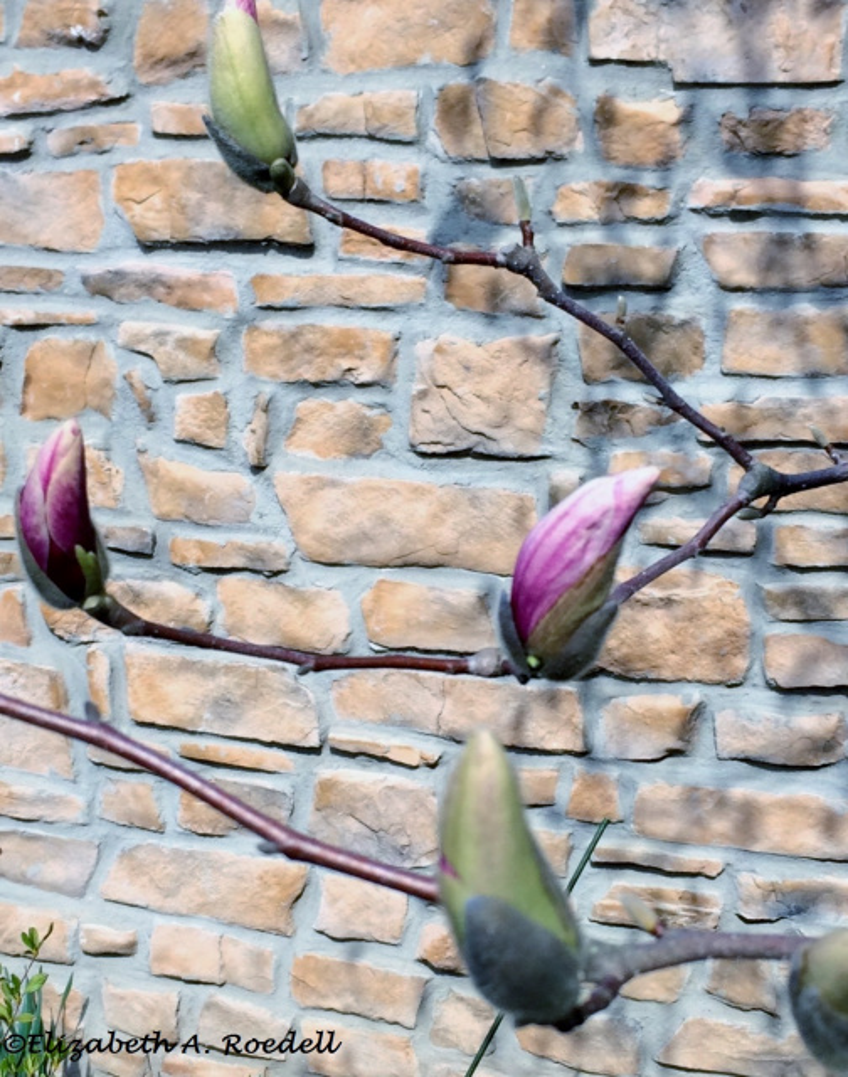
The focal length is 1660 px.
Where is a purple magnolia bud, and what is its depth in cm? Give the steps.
Pixel: (574, 569)
Edges: (530, 668), (623, 472)
Size in the image = √((623 − 530)² + (668 − 472)²) = 217 px
Real size ≈ 6.0 cm
Distance from the camera = focal length × real size / size in the image = 1660 × 6.0 / 217 = 45.9 cm
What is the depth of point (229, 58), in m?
0.524
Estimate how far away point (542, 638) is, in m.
0.462
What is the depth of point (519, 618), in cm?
46.7
